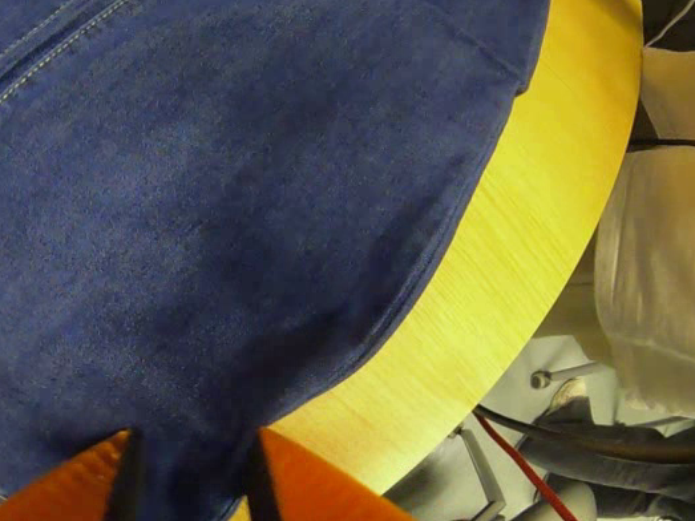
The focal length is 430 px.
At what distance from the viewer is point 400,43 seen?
6.29 inches

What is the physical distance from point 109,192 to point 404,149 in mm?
103

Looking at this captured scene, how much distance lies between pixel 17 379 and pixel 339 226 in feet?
0.39

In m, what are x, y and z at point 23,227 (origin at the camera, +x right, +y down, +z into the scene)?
(-0.100, -0.013, 0.105)

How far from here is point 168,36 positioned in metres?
0.13

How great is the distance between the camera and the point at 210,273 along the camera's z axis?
12.3 centimetres

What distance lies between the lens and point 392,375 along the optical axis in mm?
140

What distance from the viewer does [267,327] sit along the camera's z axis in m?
0.13

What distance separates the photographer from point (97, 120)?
11.7cm

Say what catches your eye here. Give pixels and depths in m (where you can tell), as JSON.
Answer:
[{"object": "red cable", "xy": [545, 491]}, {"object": "yellow wooden bench", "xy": [518, 234], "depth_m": 0.168}, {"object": "jeans", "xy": [160, 181], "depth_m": 0.121}]

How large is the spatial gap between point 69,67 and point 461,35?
6.76 inches

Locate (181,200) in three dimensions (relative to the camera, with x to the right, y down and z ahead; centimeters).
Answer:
(-5.1, -2.2, 12.3)

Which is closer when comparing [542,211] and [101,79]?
[101,79]

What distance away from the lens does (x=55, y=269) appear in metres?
0.11

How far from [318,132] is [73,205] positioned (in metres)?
0.09

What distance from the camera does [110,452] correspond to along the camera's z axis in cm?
9.6

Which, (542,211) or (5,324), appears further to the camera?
(542,211)
